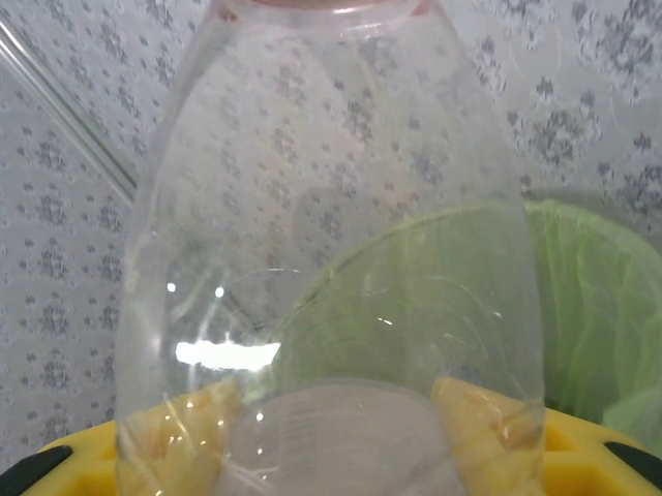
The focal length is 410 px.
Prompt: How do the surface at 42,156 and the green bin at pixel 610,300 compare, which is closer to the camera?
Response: the green bin at pixel 610,300

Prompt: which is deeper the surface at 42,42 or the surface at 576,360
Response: the surface at 42,42

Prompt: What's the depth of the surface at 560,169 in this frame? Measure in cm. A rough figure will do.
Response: ~36 centimetres

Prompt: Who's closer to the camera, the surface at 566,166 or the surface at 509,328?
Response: the surface at 509,328

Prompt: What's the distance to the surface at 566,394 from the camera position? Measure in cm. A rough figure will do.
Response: ~38 centimetres

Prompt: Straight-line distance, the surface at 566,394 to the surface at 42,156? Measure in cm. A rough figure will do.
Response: ~78 centimetres

